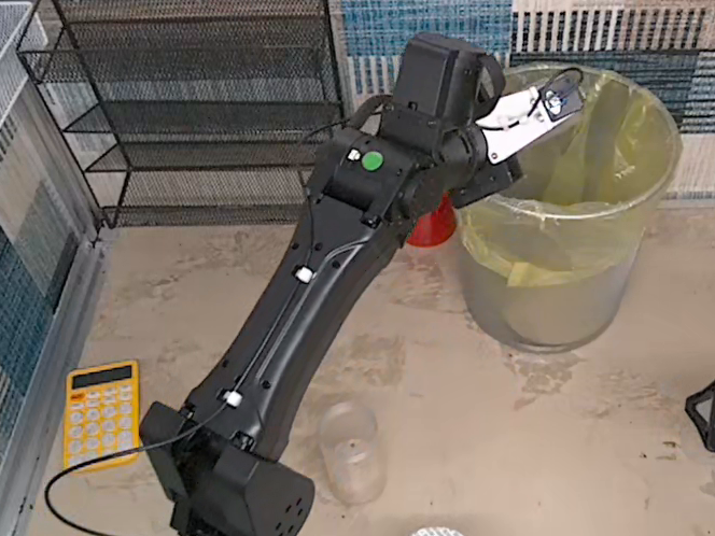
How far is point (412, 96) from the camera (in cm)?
60.8
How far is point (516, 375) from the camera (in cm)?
104.7
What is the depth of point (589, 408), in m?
1.019
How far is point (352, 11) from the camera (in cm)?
101.7
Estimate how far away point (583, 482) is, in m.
0.954
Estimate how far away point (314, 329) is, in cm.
55.4
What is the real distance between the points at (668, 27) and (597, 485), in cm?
58.4
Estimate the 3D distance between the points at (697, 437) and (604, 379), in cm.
13.2
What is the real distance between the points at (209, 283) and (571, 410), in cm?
53.3
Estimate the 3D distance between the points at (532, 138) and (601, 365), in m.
0.428
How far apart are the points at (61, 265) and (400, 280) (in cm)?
50.5
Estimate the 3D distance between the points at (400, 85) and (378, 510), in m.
0.528
